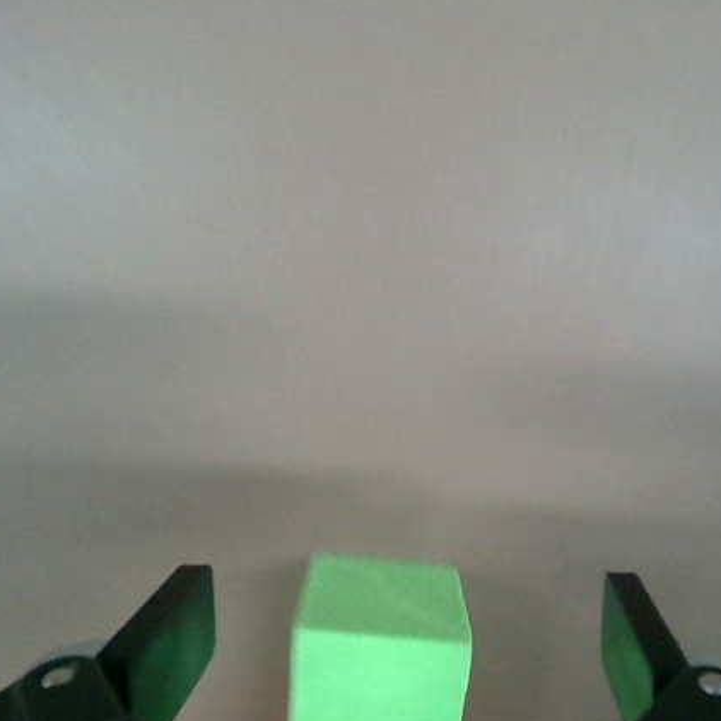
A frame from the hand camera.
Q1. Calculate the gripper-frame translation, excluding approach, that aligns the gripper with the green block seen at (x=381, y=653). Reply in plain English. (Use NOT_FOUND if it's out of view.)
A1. The end effector points straight at the green block seen at (x=381, y=653) after shifting 1.3 cm left and 4.4 cm down.

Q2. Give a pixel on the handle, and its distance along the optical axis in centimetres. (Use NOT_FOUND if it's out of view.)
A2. NOT_FOUND

